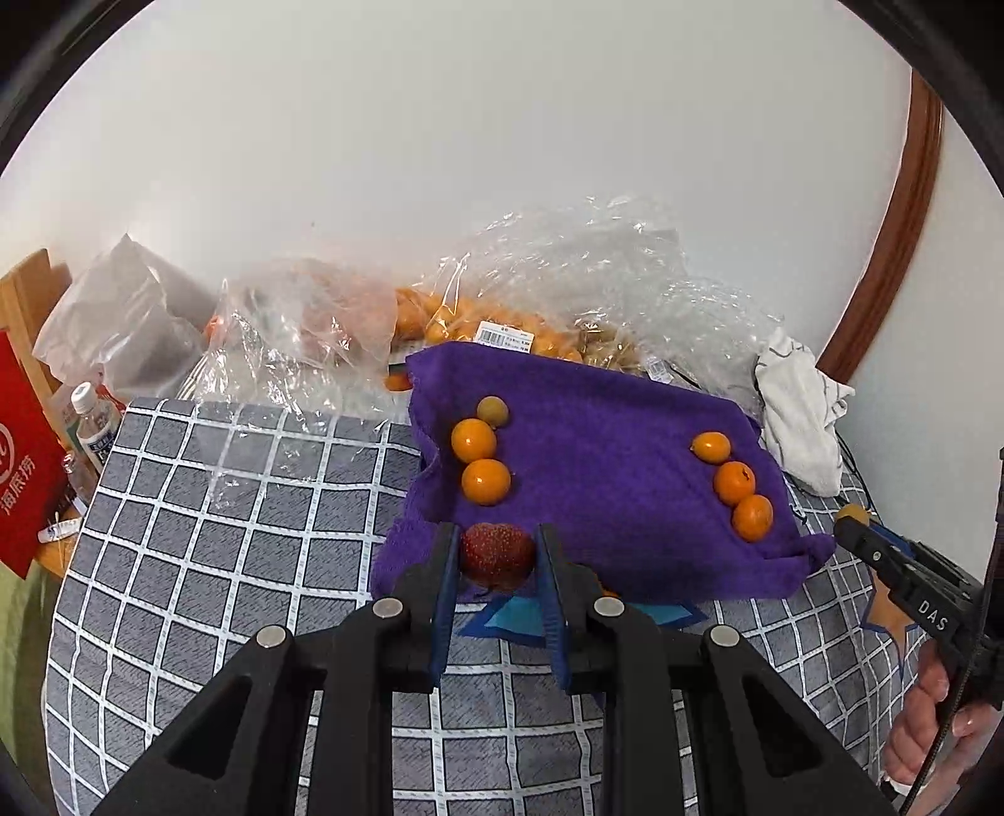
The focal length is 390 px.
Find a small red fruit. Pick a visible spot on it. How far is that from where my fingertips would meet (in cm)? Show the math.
Where the fingertips would meet: at (494, 536), depth ≈ 13.1 cm
Small red fruit: at (496, 553), depth ≈ 10.9 cm
Ahead = object depth − fingertip depth = 10.9 − 13.1 = -2.2 cm
Right of the fingertips ≈ 0.1 cm
Down from the fingertips ≈ 0.0 cm
Straight-line distance = √(ahead² + right² + down²) = √((-2.2)² + 0.1² + 0.0²) = 2.2 cm
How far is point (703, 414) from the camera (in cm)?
37.9
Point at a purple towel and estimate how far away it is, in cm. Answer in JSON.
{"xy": [594, 445], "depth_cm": 33.0}
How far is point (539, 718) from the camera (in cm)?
17.3
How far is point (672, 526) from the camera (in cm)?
28.5
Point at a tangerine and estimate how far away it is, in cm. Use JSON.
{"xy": [733, 480], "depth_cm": 29.8}
